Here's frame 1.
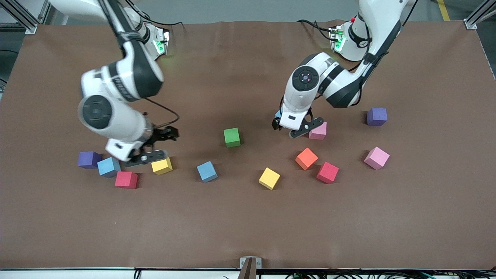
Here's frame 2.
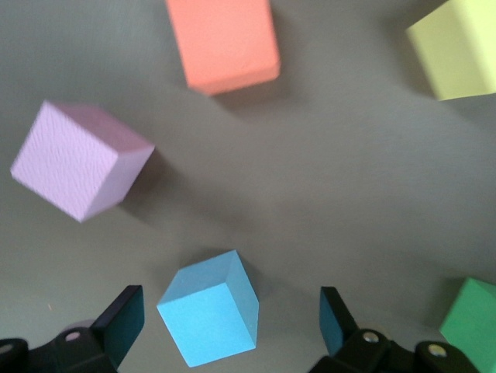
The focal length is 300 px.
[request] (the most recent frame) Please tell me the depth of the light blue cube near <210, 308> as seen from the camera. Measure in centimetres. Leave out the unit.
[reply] 22.6
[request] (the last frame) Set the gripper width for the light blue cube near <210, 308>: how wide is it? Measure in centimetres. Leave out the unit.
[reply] 8.4
